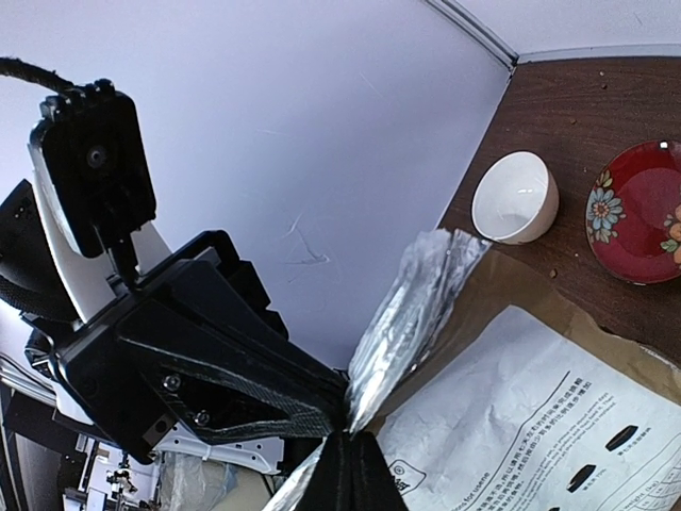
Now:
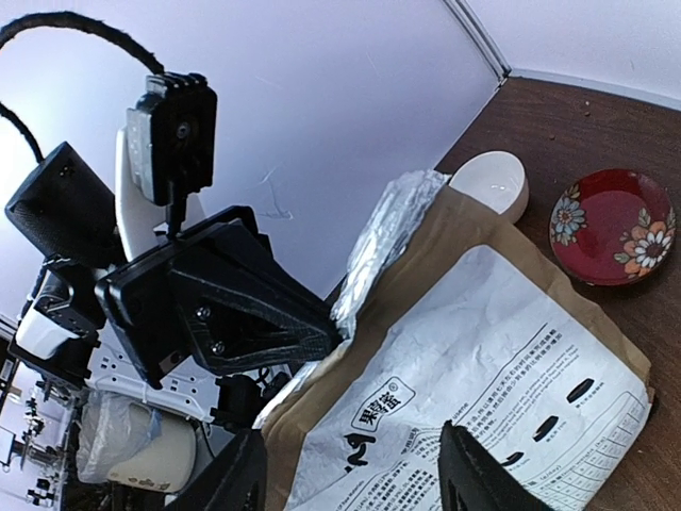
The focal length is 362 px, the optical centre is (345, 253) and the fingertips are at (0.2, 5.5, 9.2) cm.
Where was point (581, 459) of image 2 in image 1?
[629, 503]
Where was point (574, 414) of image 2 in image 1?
[615, 461]
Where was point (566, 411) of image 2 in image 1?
[606, 459]
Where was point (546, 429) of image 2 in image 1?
[582, 478]
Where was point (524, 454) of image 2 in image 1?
[559, 508]
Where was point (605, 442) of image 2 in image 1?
[659, 485]
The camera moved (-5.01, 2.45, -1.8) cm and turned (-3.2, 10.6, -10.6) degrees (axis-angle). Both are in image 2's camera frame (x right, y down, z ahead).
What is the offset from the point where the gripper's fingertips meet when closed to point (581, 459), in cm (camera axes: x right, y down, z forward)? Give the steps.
In image 1: (629, 503)
Lens distortion: large, but it has little effect on this depth
With the camera's turn undone = (629, 503) rotated by (3.2, -10.6, 10.6) degrees = (486, 486)
Parallax in x = 486 - 581 = -95 px
Pixels from centre = 486 - 345 = 141 px
Depth = (focal length * move right - pixels from centre * move ahead) / parallax = (362 * (-5.01) - 141 * (-1.8)) / (-95) = (-1813.62 - (-253.8)) / (-95) = -1559.82 / (-95) = 16.4 cm
Right of the camera ~ 14.5 cm
Down from the camera ~ 12.7 cm
Offset = (right, down, depth) - fingertips = (14.5, 12.7, 16.4) - (0.2, 5.5, 9.2) = (14.3, 7.2, 7.2) cm
If I closed now, would that point be between the fingertips? no
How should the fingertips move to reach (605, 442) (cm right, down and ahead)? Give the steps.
In image 1: (659, 485)
Lens distortion: large, but it has little effect on this depth
With the camera's turn undone = (659, 485) rotated by (3.2, -10.6, 10.6) degrees = (512, 473)
Parallax in x = 512 - 605 = -93 px
Pixels from centre = 512 - 345 = 167 px
Depth = (focal length * move right - pixels from centre * move ahead) / parallax = (362 * (-5.01) - 167 * (-1.8)) / (-93) = (-1813.62 - (-300.6)) / (-93) = -1513.02 / (-93) = 16.3 cm
Right of the camera ~ 16.2 cm
Down from the camera ~ 11.8 cm
Offset = (right, down, depth) - fingertips = (16.2, 11.8, 16.3) - (0.2, 5.5, 9.2) = (16.0, 6.3, 7.1) cm
If I closed now, would that point be between the fingertips? no
